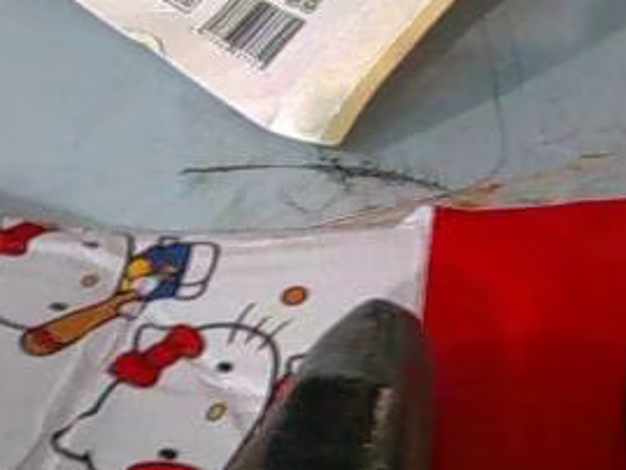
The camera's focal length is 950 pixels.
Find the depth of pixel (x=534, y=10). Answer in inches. Pixel (x=534, y=10) sits about 6.3 in away.
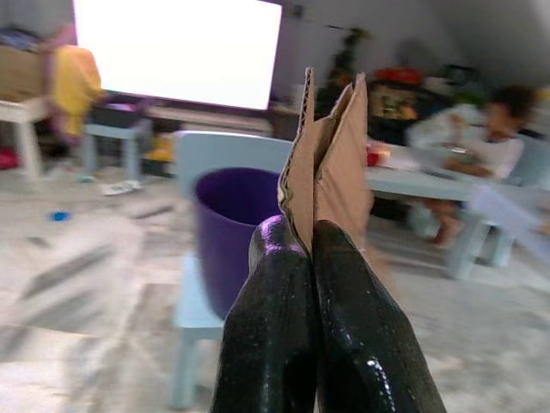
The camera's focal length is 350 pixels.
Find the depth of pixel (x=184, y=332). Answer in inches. Pixel (x=184, y=332) sits about 30.4 in away.
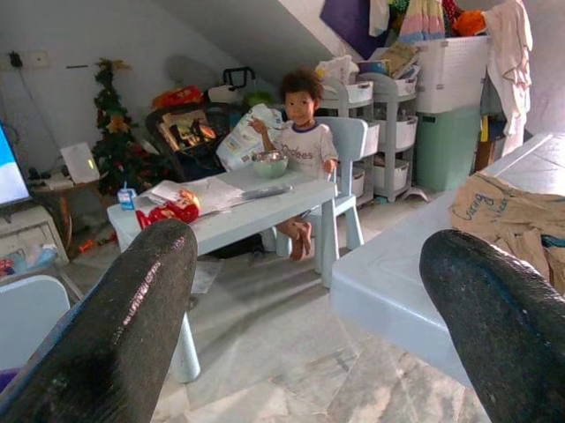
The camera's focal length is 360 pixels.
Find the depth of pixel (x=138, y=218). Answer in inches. Pixel (x=138, y=218) sits about 39.9 in away.
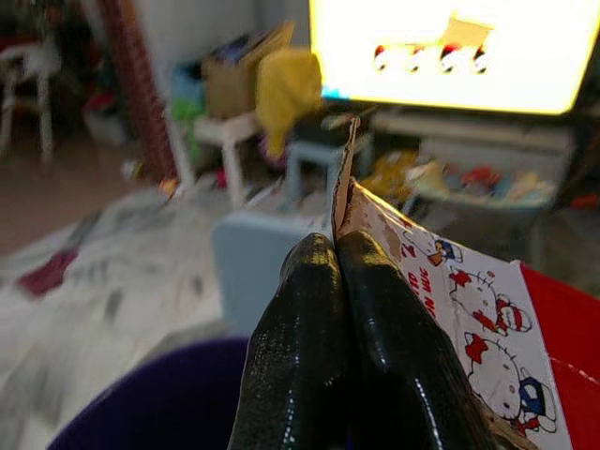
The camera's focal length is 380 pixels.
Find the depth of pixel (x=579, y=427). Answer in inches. Pixel (x=579, y=427) sits about 4.8 in away.
